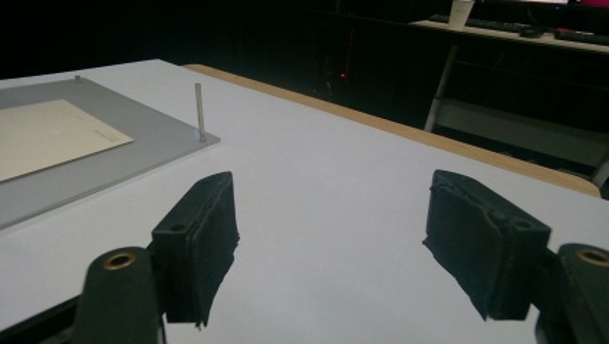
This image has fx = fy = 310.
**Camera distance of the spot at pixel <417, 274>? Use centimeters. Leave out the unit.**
22.8

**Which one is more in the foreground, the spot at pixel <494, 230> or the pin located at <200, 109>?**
spot at pixel <494, 230>

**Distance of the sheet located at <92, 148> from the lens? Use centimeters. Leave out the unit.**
33.3

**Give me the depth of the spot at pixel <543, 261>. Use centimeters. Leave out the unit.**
6.5

